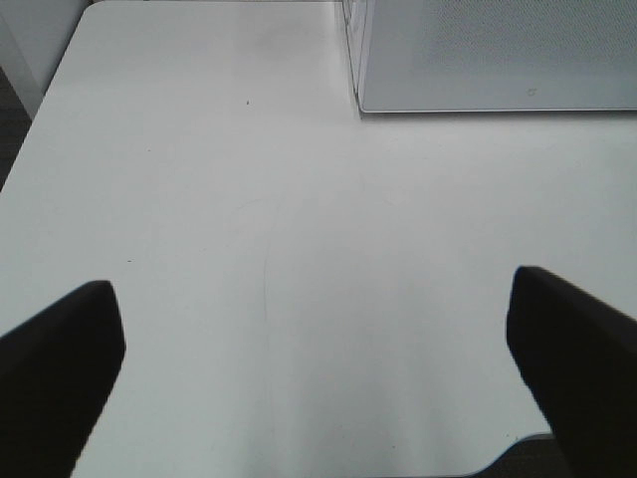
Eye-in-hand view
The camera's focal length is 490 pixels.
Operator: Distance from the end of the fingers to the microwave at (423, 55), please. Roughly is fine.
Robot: 42 centimeters.
